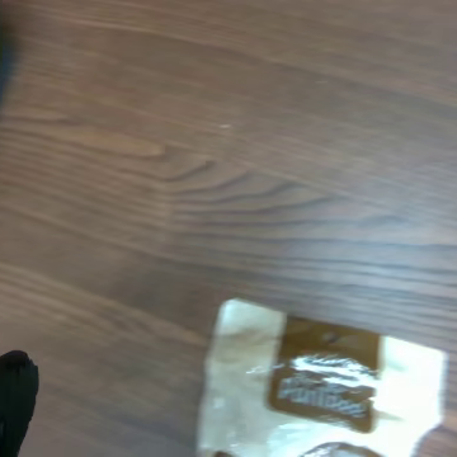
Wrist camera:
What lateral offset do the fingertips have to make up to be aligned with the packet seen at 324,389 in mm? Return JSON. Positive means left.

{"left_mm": -53}

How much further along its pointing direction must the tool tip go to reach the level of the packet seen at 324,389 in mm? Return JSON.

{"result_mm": 135}

